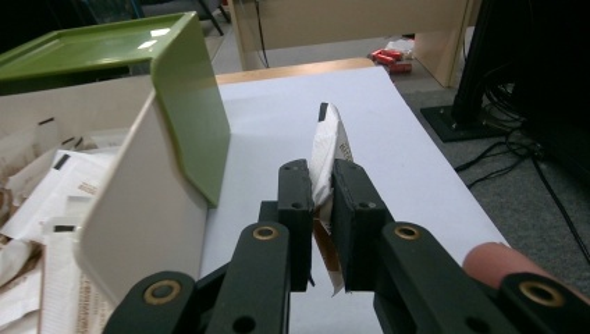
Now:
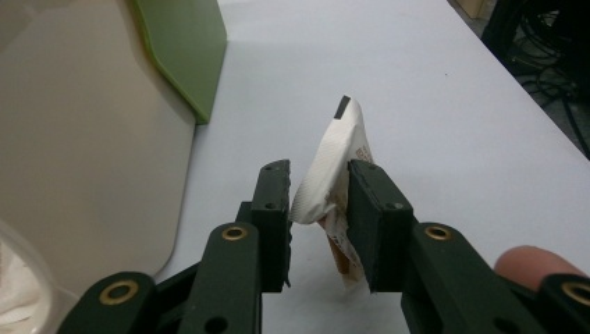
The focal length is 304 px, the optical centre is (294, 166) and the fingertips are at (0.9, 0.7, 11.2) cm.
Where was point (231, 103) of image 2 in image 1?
[235, 189]
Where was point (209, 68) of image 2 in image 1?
[217, 160]
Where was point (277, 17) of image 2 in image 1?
[271, 112]
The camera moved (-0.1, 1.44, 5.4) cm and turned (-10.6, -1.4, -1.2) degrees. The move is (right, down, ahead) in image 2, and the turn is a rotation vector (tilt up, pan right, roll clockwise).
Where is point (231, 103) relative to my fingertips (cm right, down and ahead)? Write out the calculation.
Same point in image 1: (235, 189)
Lens distortion: small
Without the rotation = (235, 189) rotated by (10.6, 1.4, 1.2) degrees = (243, 131)
Disparity in y = 131 - 103 = 28 px
Pixels from centre = 131 - 166 = -35 px
Depth = (focal length * move down - pixels from centre * move ahead) / disparity = (304 * 1.44 - (-35) * 5.4) / 28 = (437.76 - (-189)) / 28 = 626.76 / 28 = 22.4 cm
Right of the camera = (x - centre x) * depth / focal length = (231 - 294) * 22.4 / 304 = -4.6 cm
Down from the camera = (y - centre y) * depth / focal length = (103 - 166) * 22.4 / 304 = -4.6 cm
Offset = (right, down, depth) - fingertips = (-4.6, -4.6, 22.4) - (0.9, 0.7, 11.2) = (-5.5, -5.3, 11.2) cm
If I closed now, would that point be between the fingertips? no
